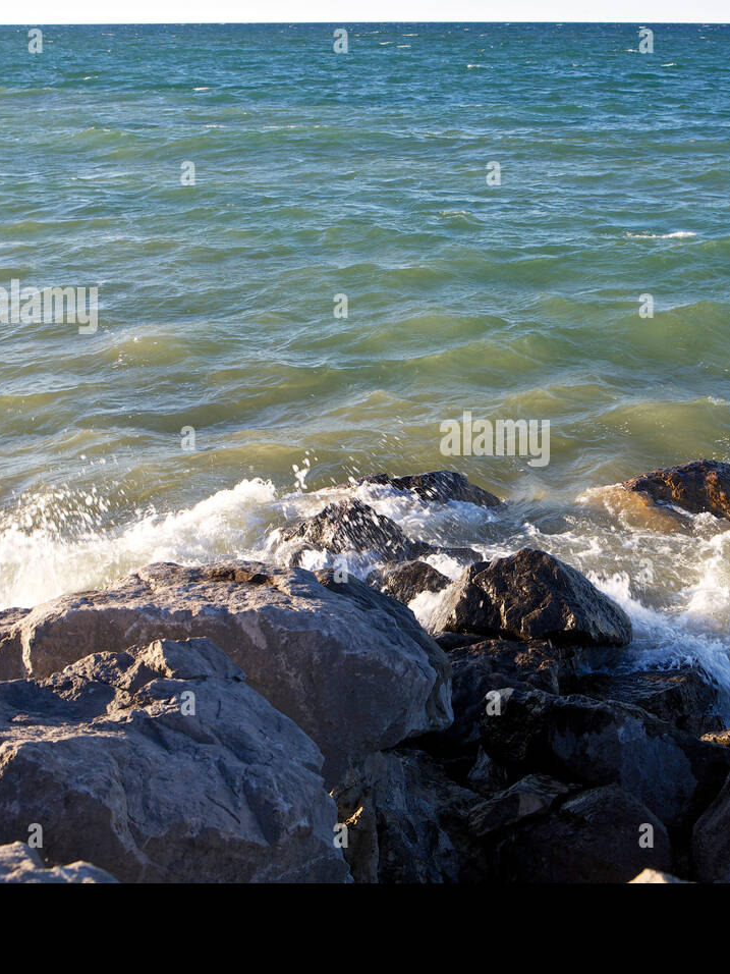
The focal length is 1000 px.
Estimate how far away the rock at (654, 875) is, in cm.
339.5
